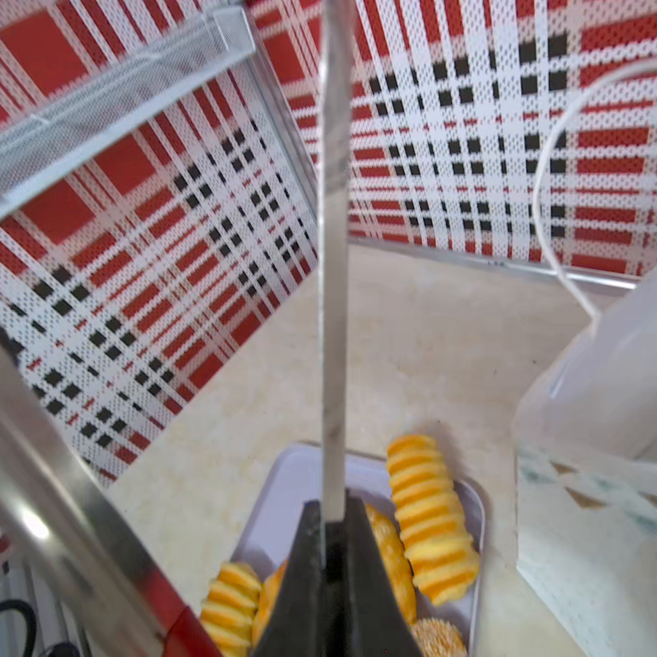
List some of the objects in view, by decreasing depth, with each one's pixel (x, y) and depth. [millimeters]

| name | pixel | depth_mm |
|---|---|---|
| light purple tray | [294, 479] | 481 |
| striped bread roll | [229, 610] | 369 |
| striped bread roll | [444, 562] | 325 |

